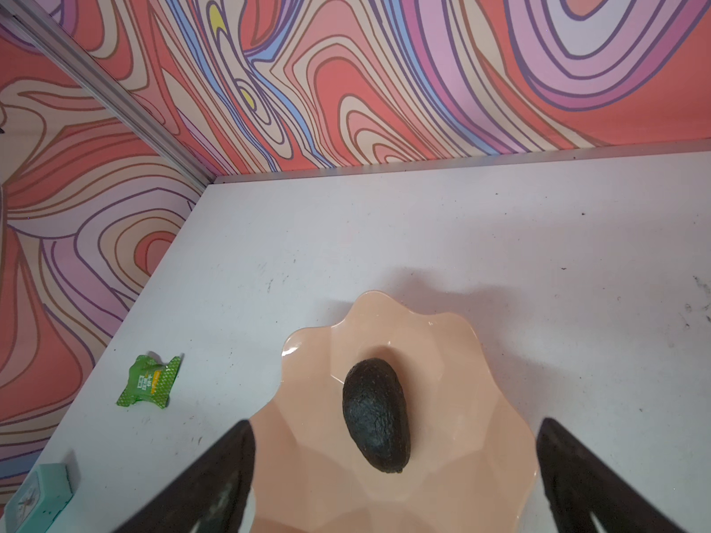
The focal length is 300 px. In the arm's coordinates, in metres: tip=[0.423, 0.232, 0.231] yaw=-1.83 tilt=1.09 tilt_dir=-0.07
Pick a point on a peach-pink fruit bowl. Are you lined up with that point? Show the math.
Peach-pink fruit bowl: at (442, 465)
Where the gripper would land, going straight down: (472, 460)
Gap right in the picture ≈ -0.028 m
Gap up in the picture ≈ -0.002 m
Picture right, in the arm's axes = (cos(yaw), sin(yaw)) = (cos(-1.83), sin(-1.83)) = (-0.256, -0.967)
Picture up, in the arm's axes = (-sin(yaw), cos(yaw)) = (0.967, -0.256)
Move = gap right × picture right + gap up × picture up = -0.028 × (-0.256, -0.967) + (-0.002) × (0.967, -0.256) = (0.005, 0.028) m
Target = tip + move = (0.423, 0.232) + (0.005, 0.028) = (0.428, 0.260) m
Length of the move = √(0.005² + 0.028²) = 0.028 m
Lined up (within 0.02 m)? 0.028 ≥ 0.02, so no
